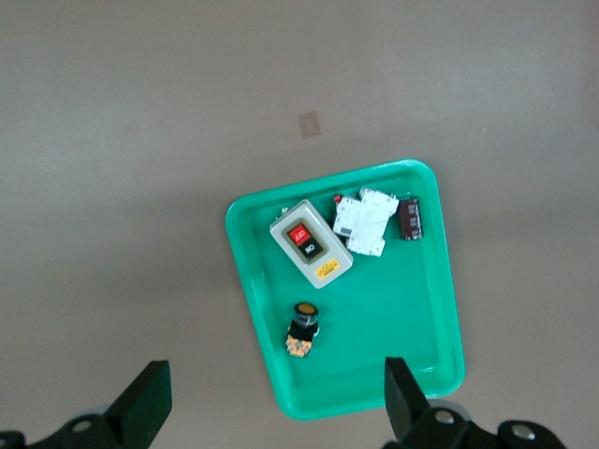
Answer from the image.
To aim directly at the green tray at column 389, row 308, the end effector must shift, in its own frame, down.
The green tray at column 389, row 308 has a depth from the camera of 49.9 cm.
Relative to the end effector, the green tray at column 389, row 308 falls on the right.
